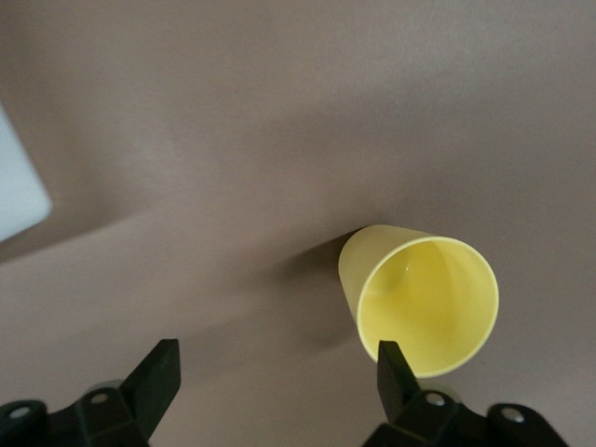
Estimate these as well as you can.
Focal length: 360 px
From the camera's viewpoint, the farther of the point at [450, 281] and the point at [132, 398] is the point at [450, 281].
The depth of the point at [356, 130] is 245mm.
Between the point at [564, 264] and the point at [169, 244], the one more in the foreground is the point at [169, 244].
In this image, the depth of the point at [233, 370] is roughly 270mm.
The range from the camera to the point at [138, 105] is 224mm.
